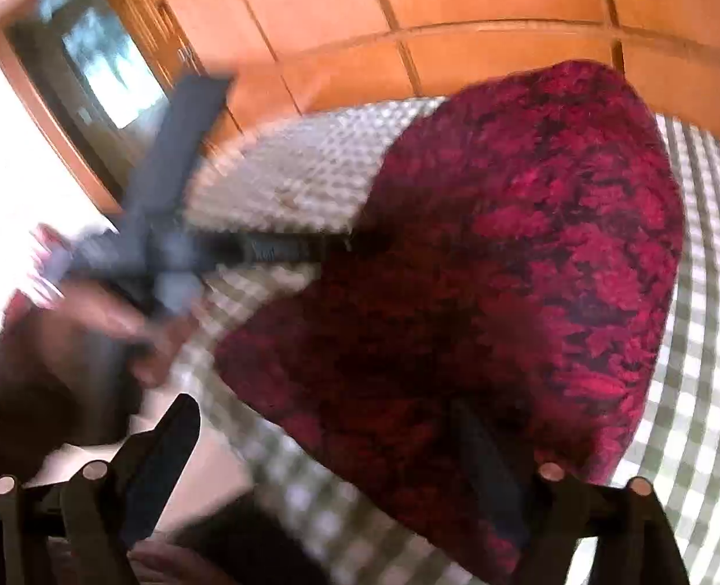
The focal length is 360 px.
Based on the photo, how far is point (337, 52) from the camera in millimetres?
580

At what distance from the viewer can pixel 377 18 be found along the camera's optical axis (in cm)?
48.0

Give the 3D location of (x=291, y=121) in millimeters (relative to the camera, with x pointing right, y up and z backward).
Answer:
(-153, 403, -756)

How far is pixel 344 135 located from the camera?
22.96 inches

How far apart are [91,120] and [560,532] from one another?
375.3cm

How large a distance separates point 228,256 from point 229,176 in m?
0.60

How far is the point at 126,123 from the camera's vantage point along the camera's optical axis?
2.53 m

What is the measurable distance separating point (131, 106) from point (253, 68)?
288.0cm

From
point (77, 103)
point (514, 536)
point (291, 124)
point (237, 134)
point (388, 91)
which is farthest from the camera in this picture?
point (77, 103)

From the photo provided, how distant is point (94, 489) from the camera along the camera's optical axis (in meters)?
0.05

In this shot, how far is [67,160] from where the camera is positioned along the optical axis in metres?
1.85

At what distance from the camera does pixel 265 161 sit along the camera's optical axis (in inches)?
25.59

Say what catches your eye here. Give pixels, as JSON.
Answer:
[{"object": "garment", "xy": [524, 242]}]

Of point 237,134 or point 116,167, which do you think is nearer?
point 237,134

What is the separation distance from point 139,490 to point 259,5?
824mm

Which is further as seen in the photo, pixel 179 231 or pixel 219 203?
pixel 219 203

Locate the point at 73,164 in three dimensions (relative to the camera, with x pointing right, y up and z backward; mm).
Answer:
(-2117, 997, -1899)

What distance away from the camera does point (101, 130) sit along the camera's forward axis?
7.897 ft
